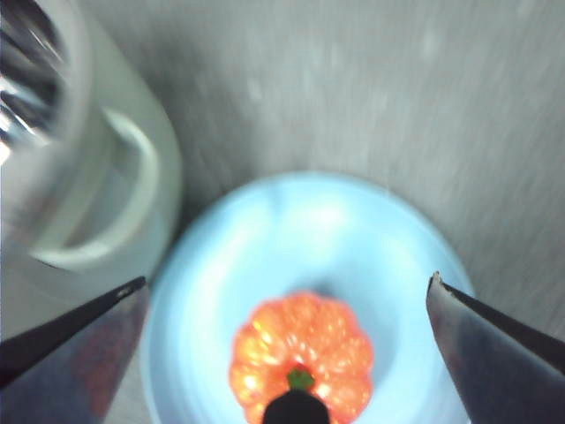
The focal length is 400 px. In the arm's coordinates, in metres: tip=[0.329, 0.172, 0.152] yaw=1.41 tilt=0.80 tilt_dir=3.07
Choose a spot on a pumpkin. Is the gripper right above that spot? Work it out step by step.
Pumpkin: at (302, 354)
Spot straight below the gripper: (301, 324)
Error right in the image ≈ 0.000 m
Error up in the image ≈ -0.014 m
Image right, in the arm's axes = (cos(yaw), sin(yaw)) = (cos(1.41), sin(1.41)) = (0.160, 0.987)
Image up, in the arm's axes = (-sin(yaw), cos(yaw)) = (-0.987, 0.160)
Move = error right × image right + error up × image up = 0.000 × (0.160, 0.987) + (-0.014) × (-0.987, 0.160) = (0.014, -0.002) m
Target = tip + move = (0.329, 0.172) + (0.014, -0.002) = (0.343, 0.170) m
Length of the move = √(0.014² + (-0.002)²) = 0.014 m
Lined up (within 0.02 m)? 0.014 < 0.02, so yes
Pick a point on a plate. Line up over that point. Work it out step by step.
Plate: at (300, 230)
Spot straight below the gripper: (301, 324)
Error right in the image ≈ -0.003 m
Error up in the image ≈ 0.073 m
Image right, in the arm's axes = (cos(yaw), sin(yaw)) = (cos(1.41), sin(1.41)) = (0.160, 0.987)
Image up, in the arm's axes = (-sin(yaw), cos(yaw)) = (-0.987, 0.160)
Move = error right × image right + error up × image up = -0.003 × (0.160, 0.987) + 0.073 × (-0.987, 0.160) = (-0.073, 0.009) m
Target = tip + move = (0.329, 0.172) + (-0.073, 0.009) = (0.256, 0.181) m
Length of the move = √((-0.073)² + 0.009²) = 0.074 m
Lined up already (within 0.02 m)? 0.074 ≥ 0.02, so no
